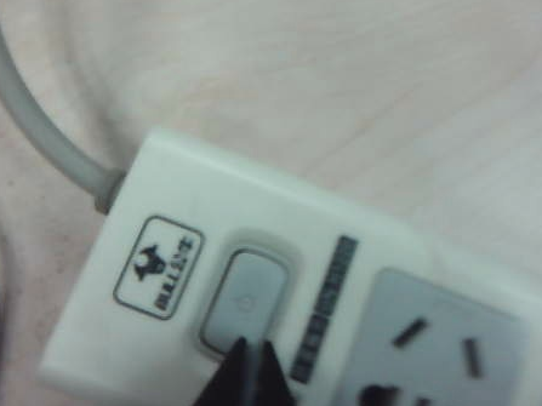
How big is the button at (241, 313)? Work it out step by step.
True size ≈ 1.9 cm
Endpoints: (226, 351), (265, 256)
Size in pixels = √((265 - 226)² + (351 - 256)²) = 103 px
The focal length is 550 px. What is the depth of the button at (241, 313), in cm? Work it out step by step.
Depth = focal length · true size / size in pixels = 550 · 1.9 / 103 = 10.1 cm
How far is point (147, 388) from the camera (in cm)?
10.5
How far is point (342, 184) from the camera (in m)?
0.152
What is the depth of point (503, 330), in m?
0.113
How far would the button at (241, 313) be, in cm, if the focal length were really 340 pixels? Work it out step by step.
Depth = focal length · true size / size in pixels = 340 · 1.9 / 103 = 6.3 cm
